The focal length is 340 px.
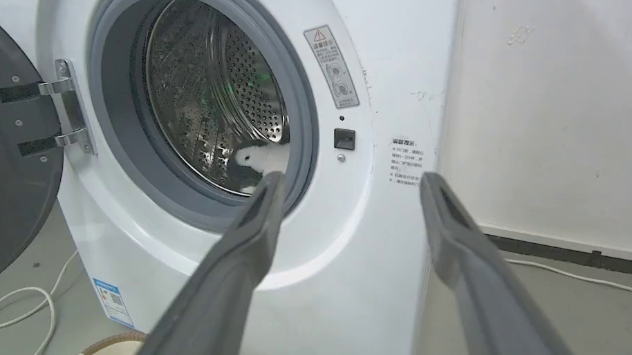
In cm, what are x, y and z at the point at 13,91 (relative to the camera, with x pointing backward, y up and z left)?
(-44.8, 11.1, 39.0)

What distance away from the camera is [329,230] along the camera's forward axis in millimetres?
414

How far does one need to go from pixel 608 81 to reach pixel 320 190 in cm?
66.7

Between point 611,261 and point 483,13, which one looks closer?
point 483,13

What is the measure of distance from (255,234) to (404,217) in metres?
0.277

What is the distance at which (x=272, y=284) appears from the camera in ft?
1.568

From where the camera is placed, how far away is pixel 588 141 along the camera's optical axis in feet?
2.260

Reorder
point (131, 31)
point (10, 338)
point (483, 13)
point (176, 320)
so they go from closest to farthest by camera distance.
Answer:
point (176, 320) → point (131, 31) → point (483, 13) → point (10, 338)

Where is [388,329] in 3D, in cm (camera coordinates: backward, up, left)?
(-42.1, -18.9, -9.0)

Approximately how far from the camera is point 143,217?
561mm

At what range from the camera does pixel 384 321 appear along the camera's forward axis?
1.369 ft

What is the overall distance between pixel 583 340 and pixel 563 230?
0.261m

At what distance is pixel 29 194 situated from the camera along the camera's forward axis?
0.495m

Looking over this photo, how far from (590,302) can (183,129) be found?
36.48 inches

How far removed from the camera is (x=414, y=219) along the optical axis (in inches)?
13.31

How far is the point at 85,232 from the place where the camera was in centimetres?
62.1
